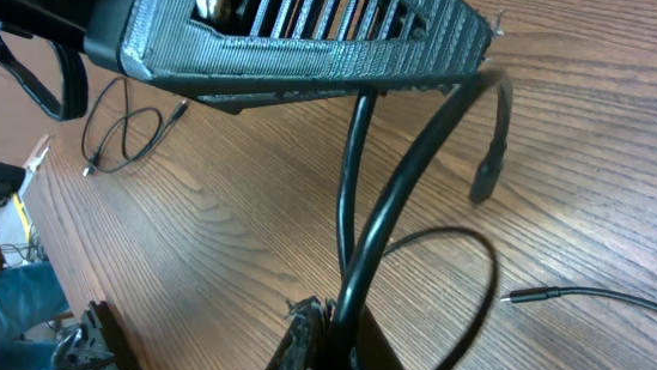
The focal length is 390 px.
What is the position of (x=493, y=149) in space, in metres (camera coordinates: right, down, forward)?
(0.125, -0.027, 0.287)

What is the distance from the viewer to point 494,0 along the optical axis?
12.67 inches

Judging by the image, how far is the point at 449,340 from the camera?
10.81 inches

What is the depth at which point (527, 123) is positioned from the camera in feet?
0.925

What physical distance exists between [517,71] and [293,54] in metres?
0.267

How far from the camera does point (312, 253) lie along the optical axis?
358 mm

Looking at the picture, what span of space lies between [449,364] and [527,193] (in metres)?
0.133

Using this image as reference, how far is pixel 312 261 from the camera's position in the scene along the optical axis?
0.356 metres

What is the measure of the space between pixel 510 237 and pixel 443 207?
54 mm

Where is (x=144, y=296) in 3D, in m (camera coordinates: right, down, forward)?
(-0.224, 0.136, 0.483)

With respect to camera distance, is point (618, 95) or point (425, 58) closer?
point (425, 58)

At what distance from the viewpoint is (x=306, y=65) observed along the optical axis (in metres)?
0.088

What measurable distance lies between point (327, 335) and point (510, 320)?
0.227m

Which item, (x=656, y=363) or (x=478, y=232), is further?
(x=478, y=232)

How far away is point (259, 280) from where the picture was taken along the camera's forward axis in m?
0.385

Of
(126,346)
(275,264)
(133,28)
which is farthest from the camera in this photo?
(126,346)

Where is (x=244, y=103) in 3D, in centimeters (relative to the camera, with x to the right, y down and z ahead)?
(-2.5, -2.5, 11.8)

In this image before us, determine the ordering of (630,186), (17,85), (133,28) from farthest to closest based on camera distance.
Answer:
(17,85) > (630,186) > (133,28)

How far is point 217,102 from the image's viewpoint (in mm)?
116

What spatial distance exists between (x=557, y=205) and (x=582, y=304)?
2.55 inches

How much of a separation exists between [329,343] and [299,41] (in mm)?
64

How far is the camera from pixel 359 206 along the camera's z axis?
343mm

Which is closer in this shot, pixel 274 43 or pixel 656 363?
pixel 274 43
